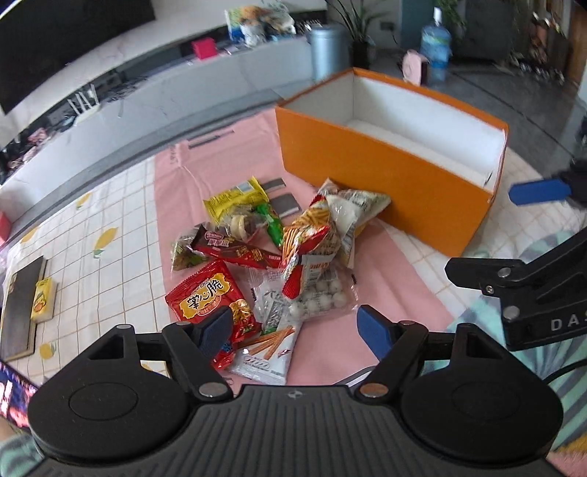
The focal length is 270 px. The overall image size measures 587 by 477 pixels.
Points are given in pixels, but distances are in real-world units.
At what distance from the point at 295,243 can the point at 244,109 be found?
1455mm

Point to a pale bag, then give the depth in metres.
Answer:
[358,206], 0.290 metres

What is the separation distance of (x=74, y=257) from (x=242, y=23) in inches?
67.37

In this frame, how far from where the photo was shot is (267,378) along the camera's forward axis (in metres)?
0.243

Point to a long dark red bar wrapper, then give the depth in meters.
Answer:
(235, 251), 0.301 meters

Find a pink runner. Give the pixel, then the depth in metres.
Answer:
[371,279], 0.303 metres

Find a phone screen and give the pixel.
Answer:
[13, 396]

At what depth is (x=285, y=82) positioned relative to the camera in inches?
63.48

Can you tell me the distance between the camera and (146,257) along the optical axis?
359mm

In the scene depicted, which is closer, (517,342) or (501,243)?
(517,342)

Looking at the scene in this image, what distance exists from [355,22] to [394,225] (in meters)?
1.991

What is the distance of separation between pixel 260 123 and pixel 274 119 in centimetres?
3.1

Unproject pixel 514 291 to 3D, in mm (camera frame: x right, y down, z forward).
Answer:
(97, 20, 90)

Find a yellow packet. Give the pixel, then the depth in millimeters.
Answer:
(235, 200), 379 millimeters

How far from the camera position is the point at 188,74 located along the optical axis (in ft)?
4.260

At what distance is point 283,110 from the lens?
0.331 metres

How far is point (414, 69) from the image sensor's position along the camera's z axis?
143.1cm

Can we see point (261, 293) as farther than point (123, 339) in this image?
Yes

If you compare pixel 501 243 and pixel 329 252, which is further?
pixel 501 243

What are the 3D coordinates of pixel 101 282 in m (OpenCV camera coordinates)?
(-0.292, 0.057, 0.340)

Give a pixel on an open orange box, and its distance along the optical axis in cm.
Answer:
[389,173], 28.9 cm

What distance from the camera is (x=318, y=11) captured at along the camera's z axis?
1455mm

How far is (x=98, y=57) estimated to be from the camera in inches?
41.70
